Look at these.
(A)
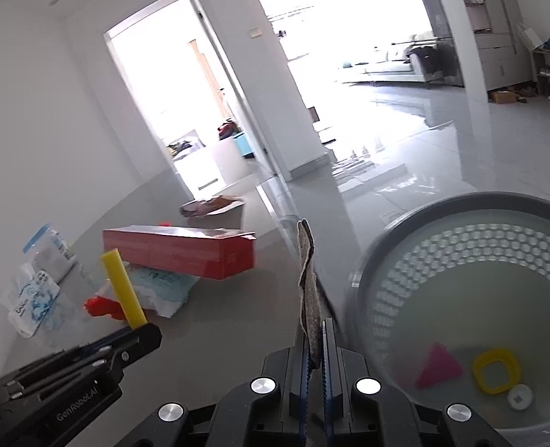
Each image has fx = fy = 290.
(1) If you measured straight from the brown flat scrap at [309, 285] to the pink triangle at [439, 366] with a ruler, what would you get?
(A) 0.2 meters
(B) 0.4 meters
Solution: B
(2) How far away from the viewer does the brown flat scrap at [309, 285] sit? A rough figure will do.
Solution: 0.1 meters.
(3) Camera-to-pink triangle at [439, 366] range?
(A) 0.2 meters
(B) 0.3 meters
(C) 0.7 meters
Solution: B
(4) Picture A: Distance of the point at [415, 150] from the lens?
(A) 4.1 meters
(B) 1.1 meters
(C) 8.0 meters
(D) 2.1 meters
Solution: D
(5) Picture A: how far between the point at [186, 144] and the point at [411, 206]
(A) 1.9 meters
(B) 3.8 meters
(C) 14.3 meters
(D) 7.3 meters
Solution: B
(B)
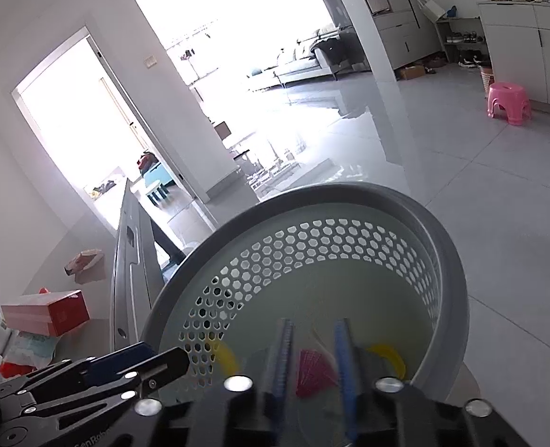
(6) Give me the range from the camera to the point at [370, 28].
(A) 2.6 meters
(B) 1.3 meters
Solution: A
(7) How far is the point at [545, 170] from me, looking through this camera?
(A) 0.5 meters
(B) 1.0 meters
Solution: B
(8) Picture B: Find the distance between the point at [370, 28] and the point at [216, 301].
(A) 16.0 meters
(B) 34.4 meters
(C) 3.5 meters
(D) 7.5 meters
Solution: C
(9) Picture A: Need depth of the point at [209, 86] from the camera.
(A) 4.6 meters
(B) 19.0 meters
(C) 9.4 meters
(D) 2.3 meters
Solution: A
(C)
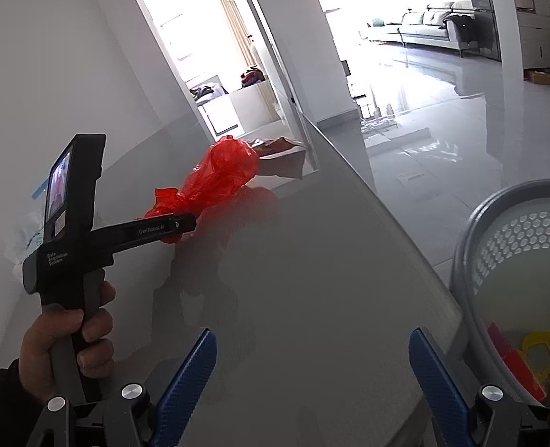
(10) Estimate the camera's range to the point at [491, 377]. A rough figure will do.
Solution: 0.1 meters.
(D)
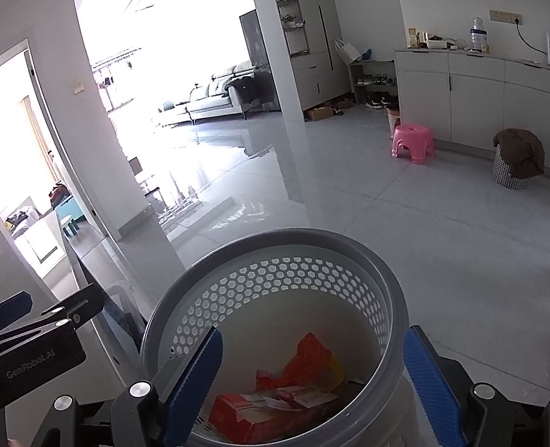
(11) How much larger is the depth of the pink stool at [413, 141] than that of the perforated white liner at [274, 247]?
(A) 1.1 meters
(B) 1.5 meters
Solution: B
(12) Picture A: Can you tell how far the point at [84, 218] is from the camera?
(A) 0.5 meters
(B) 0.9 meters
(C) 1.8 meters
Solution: C
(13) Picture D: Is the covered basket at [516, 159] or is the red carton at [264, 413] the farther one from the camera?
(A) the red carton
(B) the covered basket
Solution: B
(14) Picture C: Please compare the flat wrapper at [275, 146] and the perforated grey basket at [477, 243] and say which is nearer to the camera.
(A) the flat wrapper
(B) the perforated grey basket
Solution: B
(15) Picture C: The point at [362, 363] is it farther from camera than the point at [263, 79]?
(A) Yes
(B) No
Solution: B
